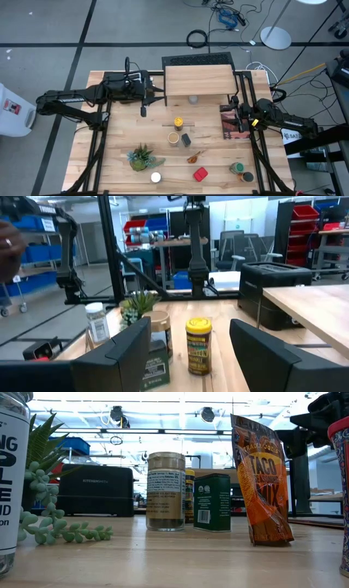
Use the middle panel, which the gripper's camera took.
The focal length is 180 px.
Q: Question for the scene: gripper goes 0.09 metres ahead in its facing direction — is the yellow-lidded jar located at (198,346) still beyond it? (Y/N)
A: Y.
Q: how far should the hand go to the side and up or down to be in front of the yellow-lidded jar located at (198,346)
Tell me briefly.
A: Shift 0.032 metres right and 0.148 metres down.
